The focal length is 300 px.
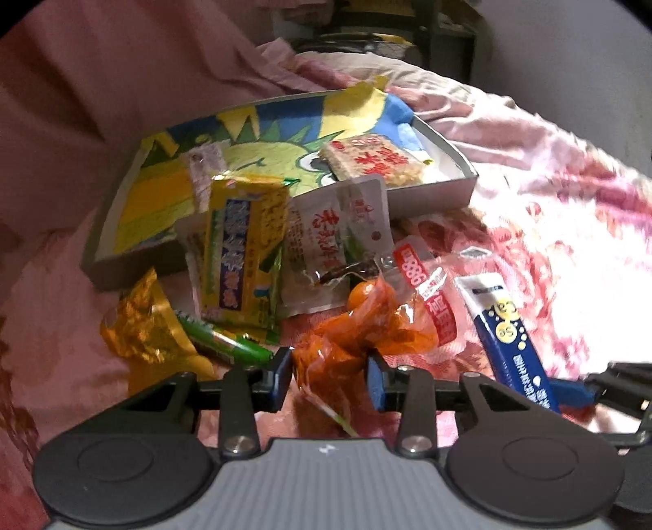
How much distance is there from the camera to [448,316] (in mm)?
149

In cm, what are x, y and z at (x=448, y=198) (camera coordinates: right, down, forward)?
(10.5, -7.4, 24.3)

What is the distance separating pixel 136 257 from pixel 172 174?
0.17 meters

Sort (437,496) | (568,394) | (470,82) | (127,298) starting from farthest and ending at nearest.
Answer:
(470,82)
(127,298)
(568,394)
(437,496)

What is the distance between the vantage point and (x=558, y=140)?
307mm

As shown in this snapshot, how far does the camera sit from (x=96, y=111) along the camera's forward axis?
0.30 meters

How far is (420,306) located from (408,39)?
0.83 m

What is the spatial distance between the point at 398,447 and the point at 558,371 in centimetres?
18.4

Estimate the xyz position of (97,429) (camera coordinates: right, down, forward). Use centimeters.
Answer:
(-5.8, 3.7, 5.3)

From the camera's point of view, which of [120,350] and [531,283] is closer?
[120,350]

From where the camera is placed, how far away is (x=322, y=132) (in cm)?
35.3

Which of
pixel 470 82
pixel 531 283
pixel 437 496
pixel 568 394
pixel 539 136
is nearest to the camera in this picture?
pixel 437 496

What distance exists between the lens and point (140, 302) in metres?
0.18

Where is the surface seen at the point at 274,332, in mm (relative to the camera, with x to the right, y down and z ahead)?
(-36, 32, 198)

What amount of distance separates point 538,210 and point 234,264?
31.3cm

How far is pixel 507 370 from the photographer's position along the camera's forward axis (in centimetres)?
16.4

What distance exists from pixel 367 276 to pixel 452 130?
0.29 metres

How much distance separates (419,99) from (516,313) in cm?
31.9

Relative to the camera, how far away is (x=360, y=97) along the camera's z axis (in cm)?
36.9

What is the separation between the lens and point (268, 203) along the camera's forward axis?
17.7cm

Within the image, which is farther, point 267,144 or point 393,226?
point 267,144

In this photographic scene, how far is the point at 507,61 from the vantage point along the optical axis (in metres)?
1.16

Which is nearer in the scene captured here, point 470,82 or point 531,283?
point 531,283
